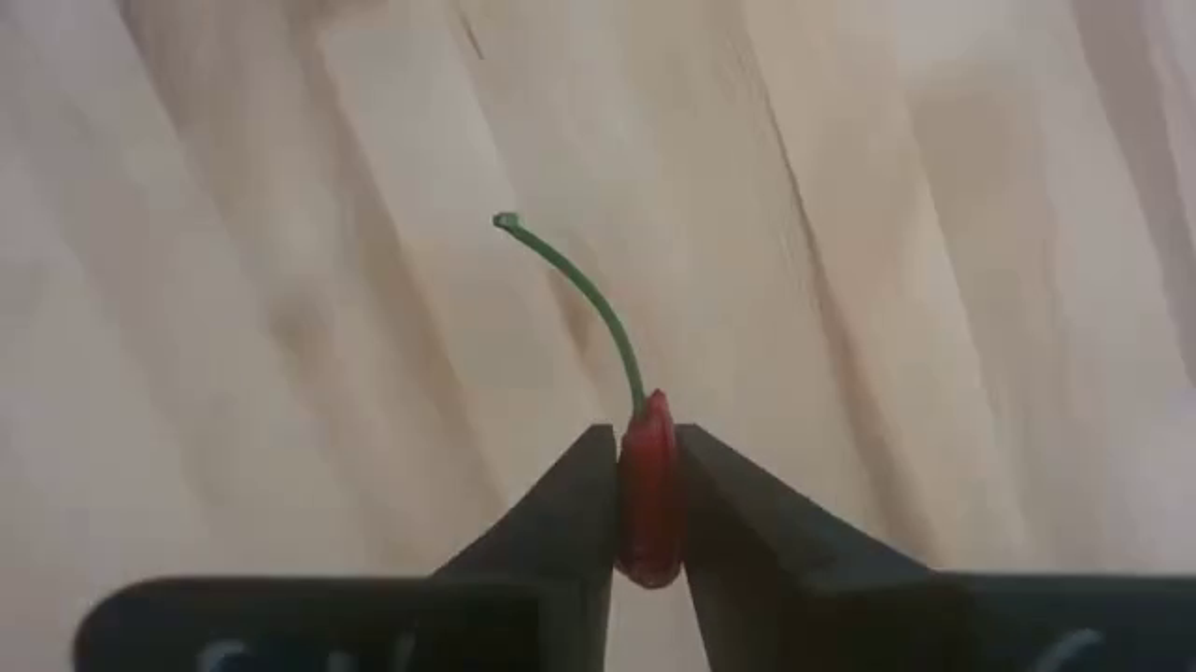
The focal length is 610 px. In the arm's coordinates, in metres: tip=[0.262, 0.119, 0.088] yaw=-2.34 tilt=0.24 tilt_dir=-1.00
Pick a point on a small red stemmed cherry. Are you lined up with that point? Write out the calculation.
Small red stemmed cherry: at (647, 508)
Spot straight below the gripper: (651, 442)
Gap right in the picture ≈ -0.003 m
Gap up in the picture ≈ -0.006 m
Picture right, in the arm's axes = (cos(yaw), sin(yaw)) = (cos(-2.34), sin(-2.34)) = (-0.696, -0.718)
Picture up, in the arm's axes = (-sin(yaw), cos(yaw)) = (0.718, -0.696)
Move = gap right · picture right + gap up · picture up = -0.003 · (-0.696, -0.718) + (-0.006) · (0.718, -0.696) = (-0.002, 0.006) m
Target = tip + move = (0.262, 0.119) + (-0.002, 0.006) = (0.260, 0.125) m
Distance to move = √((-0.002)² + 0.006²) = 0.006 m
Lined up (within 0.02 m)? 0.006 < 0.02, so yes
